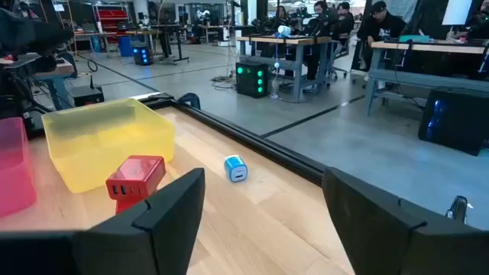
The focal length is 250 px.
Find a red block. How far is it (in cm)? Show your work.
Pixel: (136, 177)
Endpoints: (108, 178), (160, 178)
Size in the image = 160 - 108 = 52 px
True size ≈ 5.5 cm
Depth = focal length × true size / size in the image = 250 × 5.5 / 52 = 26.4 cm
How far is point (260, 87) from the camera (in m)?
3.48
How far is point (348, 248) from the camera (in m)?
0.09
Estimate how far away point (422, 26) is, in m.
2.57
